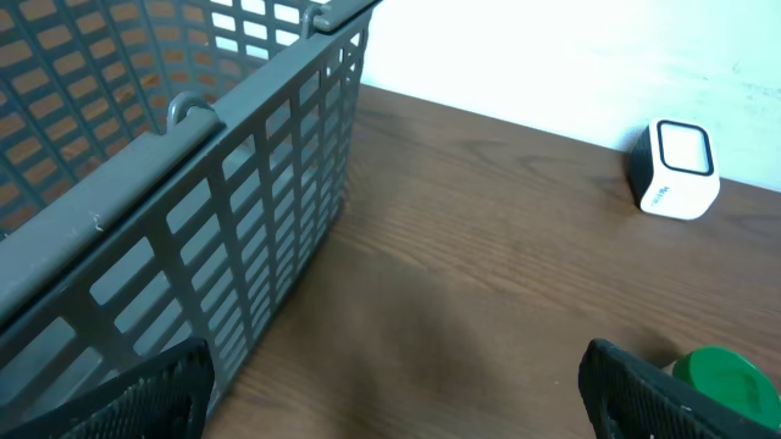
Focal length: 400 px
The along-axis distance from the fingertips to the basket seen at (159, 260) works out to 6.3 centimeters.
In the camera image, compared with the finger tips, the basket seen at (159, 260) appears higher.
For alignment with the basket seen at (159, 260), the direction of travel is left.
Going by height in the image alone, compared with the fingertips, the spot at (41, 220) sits higher.
